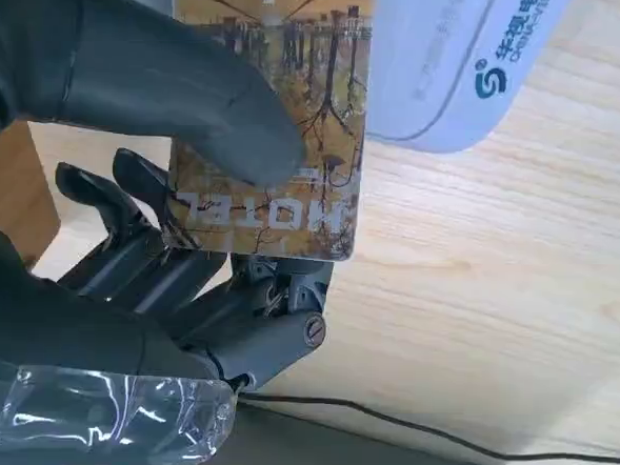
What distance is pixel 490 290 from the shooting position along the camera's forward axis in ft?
0.848

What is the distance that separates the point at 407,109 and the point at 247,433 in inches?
11.78

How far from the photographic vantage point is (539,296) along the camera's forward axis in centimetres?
25.6

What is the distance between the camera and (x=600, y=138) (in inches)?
7.35

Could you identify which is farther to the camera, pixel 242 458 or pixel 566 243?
pixel 242 458

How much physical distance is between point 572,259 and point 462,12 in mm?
148

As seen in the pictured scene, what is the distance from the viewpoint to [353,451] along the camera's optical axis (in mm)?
377

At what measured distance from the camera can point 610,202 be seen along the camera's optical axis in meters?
0.208

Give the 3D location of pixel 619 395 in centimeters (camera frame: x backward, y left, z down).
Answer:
(-31.3, -20.7, 10.9)

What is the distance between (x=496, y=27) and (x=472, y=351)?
21.4 centimetres

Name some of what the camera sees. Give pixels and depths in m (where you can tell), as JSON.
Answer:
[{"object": "pale wooden table", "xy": [579, 290], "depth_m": 0.250}, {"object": "white sensor", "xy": [464, 59], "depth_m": 0.156}, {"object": "brown card", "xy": [320, 117]}]

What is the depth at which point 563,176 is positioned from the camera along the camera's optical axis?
7.93 inches

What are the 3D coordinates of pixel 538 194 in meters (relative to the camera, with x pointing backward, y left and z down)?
(-0.209, -0.103, -0.017)

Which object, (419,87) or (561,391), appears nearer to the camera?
(419,87)

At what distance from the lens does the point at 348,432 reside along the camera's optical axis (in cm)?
39.2

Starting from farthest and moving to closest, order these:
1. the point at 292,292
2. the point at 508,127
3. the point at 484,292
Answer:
the point at 484,292
the point at 508,127
the point at 292,292

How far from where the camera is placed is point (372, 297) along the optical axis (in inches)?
10.88

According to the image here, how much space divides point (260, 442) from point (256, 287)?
27.8 cm
